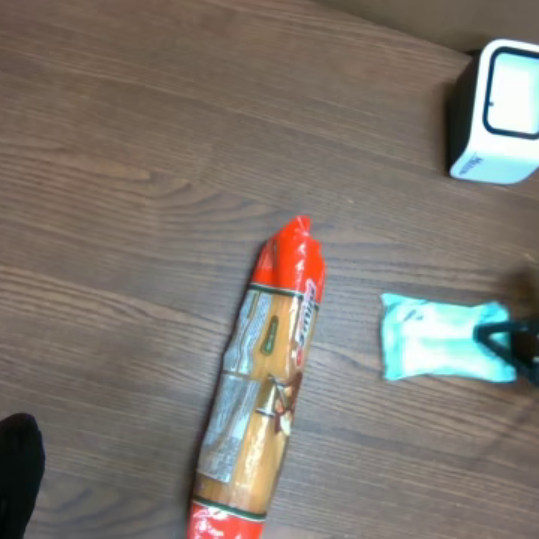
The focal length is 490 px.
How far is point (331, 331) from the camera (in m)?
0.467
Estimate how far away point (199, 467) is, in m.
0.386
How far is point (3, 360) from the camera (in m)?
0.407
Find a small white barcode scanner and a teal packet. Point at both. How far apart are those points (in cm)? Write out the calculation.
Small white barcode scanner: pixel (503, 98), depth ~ 47.5 cm
Teal packet: pixel (430, 346), depth ~ 46.7 cm
Offset across the image ~ 25.4 cm
Depth offset = 47.5 - 46.7 = 0.8 cm
Distance = sqrt(offset across the image**2 + depth offset**2) = sqrt(25.4**2 + 0.8**2) = 25.4 cm
